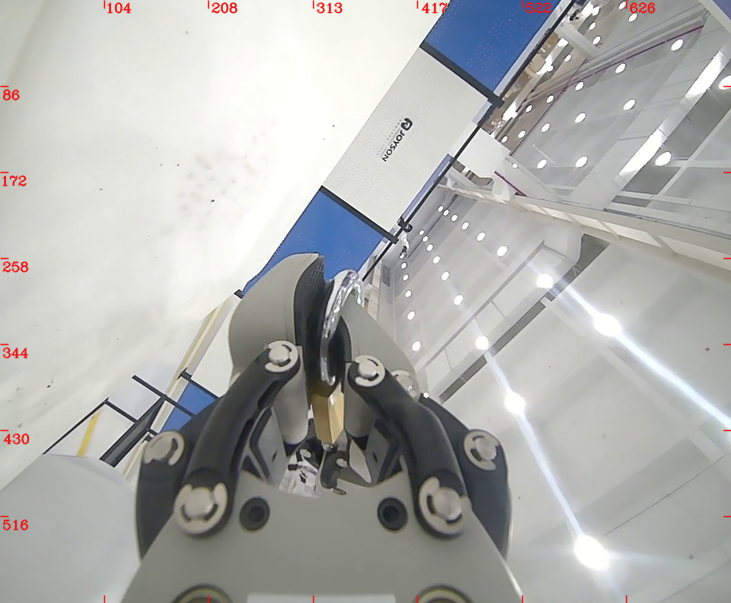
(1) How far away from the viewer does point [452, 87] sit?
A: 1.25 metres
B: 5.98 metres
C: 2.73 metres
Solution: C: 2.73 metres
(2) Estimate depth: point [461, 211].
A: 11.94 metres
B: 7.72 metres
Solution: A: 11.94 metres
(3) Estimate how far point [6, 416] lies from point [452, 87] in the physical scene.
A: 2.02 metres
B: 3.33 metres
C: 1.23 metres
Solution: B: 3.33 metres
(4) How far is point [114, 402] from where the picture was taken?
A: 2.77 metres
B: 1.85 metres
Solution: A: 2.77 metres
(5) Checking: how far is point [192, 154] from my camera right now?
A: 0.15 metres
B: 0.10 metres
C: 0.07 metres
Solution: A: 0.15 metres
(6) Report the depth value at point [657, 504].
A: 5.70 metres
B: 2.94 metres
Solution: A: 5.70 metres
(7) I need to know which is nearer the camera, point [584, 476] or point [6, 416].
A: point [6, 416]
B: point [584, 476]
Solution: A: point [6, 416]
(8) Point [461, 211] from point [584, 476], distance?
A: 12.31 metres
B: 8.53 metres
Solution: B: 8.53 metres
